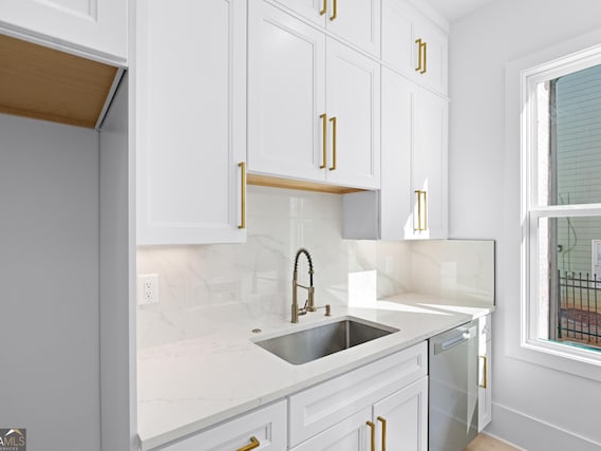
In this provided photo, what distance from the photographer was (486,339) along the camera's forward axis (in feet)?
7.05

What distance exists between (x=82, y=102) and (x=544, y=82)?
95.3 inches

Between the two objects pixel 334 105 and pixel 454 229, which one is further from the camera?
pixel 454 229

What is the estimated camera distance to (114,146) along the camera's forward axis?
1.00m

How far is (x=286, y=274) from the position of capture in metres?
1.85

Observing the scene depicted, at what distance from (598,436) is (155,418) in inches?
87.4

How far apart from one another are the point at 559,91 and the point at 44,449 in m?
3.00

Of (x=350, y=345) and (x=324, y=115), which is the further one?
(x=350, y=345)

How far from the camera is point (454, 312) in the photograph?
6.61 ft

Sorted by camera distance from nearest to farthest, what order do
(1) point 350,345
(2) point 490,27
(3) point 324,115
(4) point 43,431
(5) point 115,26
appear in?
(5) point 115,26 → (4) point 43,431 → (3) point 324,115 → (1) point 350,345 → (2) point 490,27

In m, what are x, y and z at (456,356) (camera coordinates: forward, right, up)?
(1.83, 0.83, -0.70)

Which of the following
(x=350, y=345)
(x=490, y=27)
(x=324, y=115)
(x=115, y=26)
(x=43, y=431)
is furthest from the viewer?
(x=490, y=27)

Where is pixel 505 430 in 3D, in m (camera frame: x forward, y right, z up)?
(2.12, 1.27, -1.27)

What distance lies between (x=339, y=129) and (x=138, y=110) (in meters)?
0.93

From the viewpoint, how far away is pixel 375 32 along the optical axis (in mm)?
1848

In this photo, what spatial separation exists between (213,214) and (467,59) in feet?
7.04

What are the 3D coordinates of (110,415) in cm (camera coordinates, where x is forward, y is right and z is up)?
(107, -60, -60)

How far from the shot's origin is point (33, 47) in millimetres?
749

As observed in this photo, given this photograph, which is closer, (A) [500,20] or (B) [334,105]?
(B) [334,105]

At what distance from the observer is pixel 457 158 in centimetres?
240

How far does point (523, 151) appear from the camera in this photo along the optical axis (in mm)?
2091

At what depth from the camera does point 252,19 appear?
1336 millimetres

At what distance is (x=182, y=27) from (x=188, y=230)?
0.68 metres
